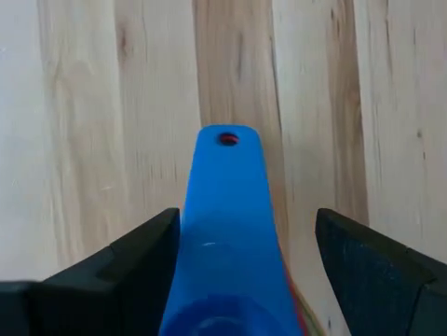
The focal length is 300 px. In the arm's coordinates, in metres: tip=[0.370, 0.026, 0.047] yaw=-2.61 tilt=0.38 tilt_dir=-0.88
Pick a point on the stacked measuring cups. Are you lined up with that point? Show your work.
Stacked measuring cups: pixel (232, 244)
Where the gripper would land: (252, 223)
Offset right in the picture: about -0.007 m
Offset up in the picture: about -0.005 m
Picture right, in the arm's axes = (cos(yaw), sin(yaw)) = (cos(-2.61), sin(-2.61)) = (-0.862, -0.507)
Picture up, in the arm's axes = (-sin(yaw), cos(yaw)) = (0.507, -0.862)
Move = offset right * picture right + offset up * picture up = -0.007 * (-0.862, -0.507) + (-0.005) * (0.507, -0.862) = (0.003, 0.008) m
Target = tip + move = (0.370, 0.026) + (0.003, 0.008) = (0.373, 0.034) m
Length of the move = sqrt(0.003^2 + 0.008^2) = 0.009 m
Lined up (within 0.02 m)? 0.009 < 0.02, so yes
